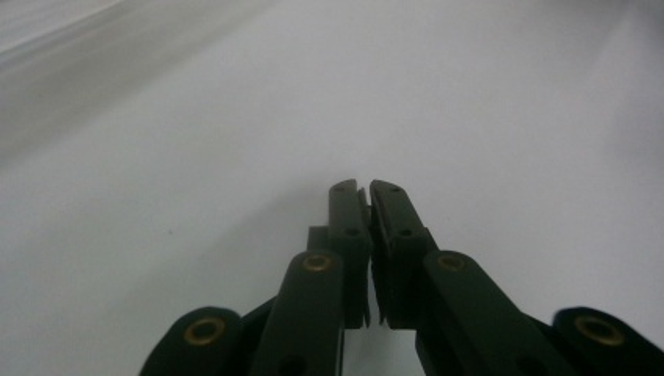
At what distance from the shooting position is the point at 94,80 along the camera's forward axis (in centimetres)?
11.2

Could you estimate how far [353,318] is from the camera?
0.251 ft

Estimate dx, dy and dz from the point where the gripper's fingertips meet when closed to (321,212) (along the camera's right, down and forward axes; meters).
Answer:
(-0.013, 0.001, 0.001)

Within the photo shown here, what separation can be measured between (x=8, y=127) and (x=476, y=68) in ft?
0.589

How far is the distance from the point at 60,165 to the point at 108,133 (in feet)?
0.052

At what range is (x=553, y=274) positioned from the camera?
12.9cm

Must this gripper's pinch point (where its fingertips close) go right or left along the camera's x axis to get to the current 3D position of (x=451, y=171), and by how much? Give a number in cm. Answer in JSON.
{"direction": "right", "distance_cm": 3.8}

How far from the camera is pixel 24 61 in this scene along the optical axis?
108mm

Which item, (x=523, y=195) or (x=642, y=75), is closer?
(x=523, y=195)

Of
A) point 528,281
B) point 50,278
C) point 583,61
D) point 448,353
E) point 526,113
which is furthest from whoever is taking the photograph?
point 583,61

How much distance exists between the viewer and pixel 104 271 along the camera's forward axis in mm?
93

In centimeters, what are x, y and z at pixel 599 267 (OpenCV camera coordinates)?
(10.7, 3.2, 13.6)

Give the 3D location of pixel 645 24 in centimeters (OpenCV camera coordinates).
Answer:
(19.4, -10.1, 21.0)

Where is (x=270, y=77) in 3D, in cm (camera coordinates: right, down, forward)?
(-2.4, -4.2, 12.9)

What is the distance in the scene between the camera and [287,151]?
120 millimetres

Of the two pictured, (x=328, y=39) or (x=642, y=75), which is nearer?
(x=328, y=39)

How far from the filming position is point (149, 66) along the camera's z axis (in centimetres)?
11.8

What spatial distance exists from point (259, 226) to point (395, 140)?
0.205 feet

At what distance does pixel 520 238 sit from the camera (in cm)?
13.1

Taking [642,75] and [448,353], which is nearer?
[448,353]

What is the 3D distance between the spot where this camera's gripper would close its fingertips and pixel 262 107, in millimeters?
52

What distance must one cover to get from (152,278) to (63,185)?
38mm

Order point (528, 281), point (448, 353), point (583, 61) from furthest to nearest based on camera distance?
1. point (583, 61)
2. point (528, 281)
3. point (448, 353)

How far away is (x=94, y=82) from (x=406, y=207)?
0.355 feet

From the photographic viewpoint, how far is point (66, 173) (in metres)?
0.099

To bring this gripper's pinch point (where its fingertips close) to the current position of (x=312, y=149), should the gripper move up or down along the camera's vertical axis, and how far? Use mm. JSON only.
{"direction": "up", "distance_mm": 21}
